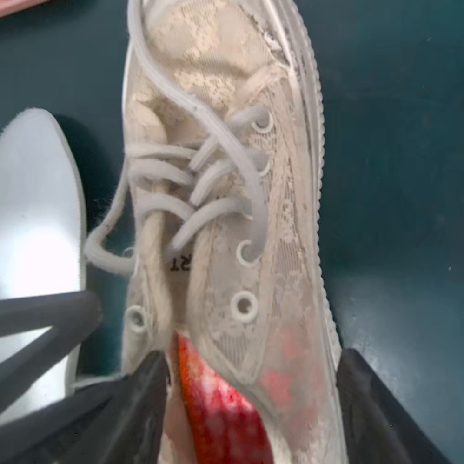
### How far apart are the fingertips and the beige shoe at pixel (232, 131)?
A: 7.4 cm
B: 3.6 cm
A: 7.4 cm

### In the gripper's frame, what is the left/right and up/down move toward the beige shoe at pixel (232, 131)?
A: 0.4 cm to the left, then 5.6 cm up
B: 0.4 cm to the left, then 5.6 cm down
A: 0.4 cm to the left, then 5.6 cm up

